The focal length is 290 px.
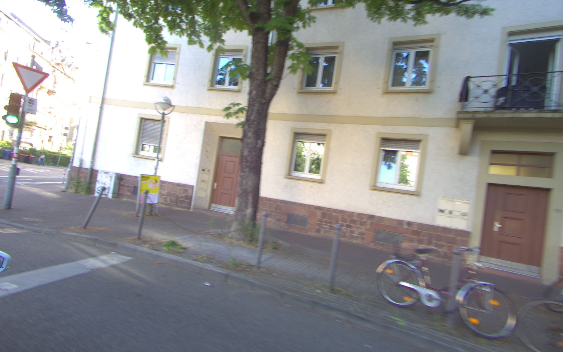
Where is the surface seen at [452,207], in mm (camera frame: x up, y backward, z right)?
(-646, -8236, 4816)

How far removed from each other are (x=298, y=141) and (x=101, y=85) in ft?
30.1

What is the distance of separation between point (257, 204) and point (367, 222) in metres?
4.01

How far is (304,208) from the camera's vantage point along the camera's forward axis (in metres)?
10.1

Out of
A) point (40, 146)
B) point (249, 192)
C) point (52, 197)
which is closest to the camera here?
point (249, 192)

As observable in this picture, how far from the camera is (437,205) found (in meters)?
8.43

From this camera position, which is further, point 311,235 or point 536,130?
point 311,235

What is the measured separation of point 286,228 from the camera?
403 inches

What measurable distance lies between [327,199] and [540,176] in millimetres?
5934

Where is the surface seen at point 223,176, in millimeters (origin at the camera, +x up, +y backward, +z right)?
(309, -12102, -2488)

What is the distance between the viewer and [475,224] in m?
7.95

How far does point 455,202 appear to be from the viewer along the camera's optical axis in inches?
324

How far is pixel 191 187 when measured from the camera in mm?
11558

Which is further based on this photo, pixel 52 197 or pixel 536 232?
pixel 52 197

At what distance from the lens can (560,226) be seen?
7.07m

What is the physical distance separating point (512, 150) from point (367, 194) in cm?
393

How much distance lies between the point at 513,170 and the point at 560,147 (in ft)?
3.48

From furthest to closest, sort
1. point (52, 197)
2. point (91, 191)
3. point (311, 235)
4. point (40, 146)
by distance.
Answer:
point (40, 146) > point (91, 191) > point (52, 197) > point (311, 235)

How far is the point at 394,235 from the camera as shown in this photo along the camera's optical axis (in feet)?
29.2

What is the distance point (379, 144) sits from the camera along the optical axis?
9296 millimetres

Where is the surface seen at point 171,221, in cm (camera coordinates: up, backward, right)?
(-110, -894, -344)

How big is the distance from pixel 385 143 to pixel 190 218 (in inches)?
274
